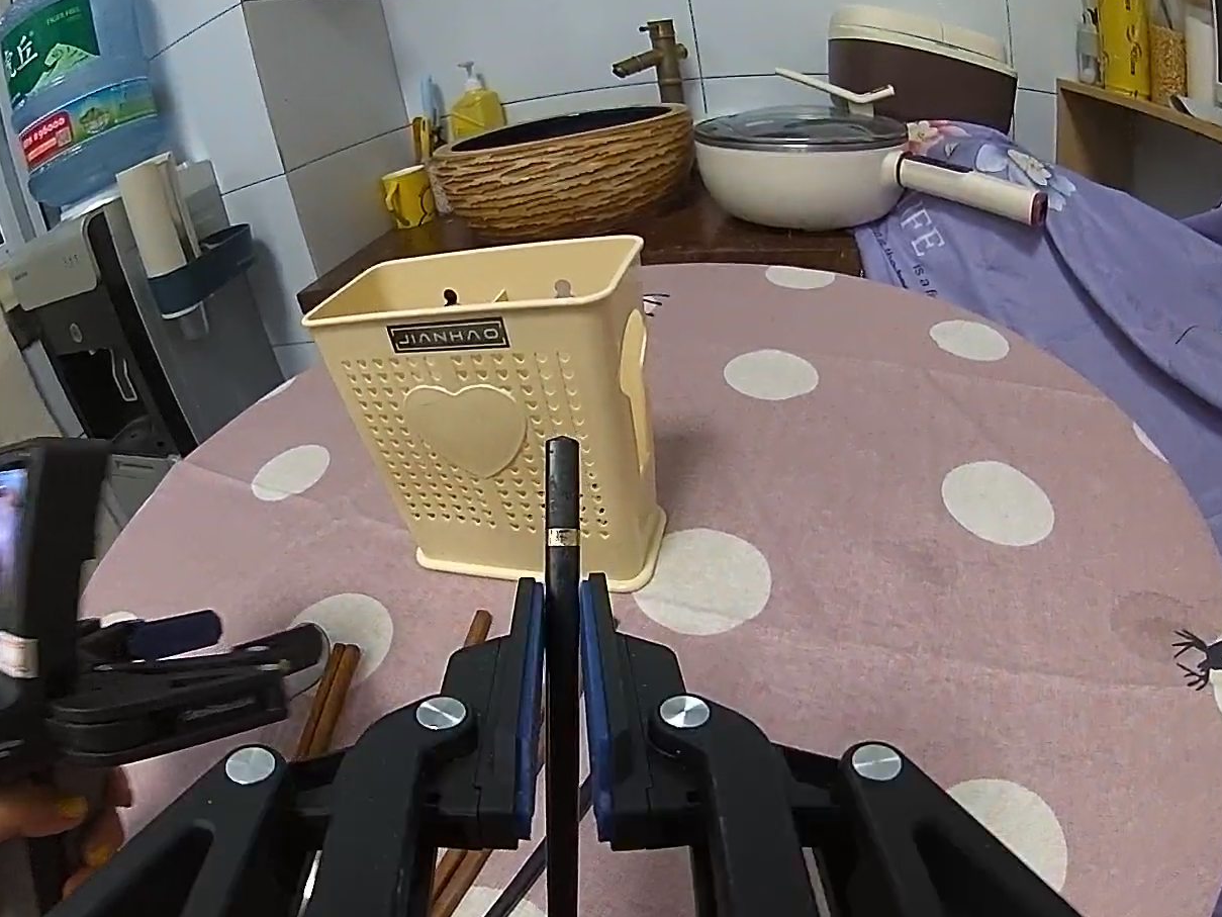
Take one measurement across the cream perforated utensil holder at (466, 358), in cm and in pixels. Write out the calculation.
Real size ~ 16.5 cm
Opposite edges: (470, 251), (497, 576)
Size in the image = sqrt((497 - 470)**2 + (576 - 251)**2) = 326 px
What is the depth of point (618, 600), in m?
0.292
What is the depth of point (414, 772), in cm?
6.4
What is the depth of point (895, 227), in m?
0.629
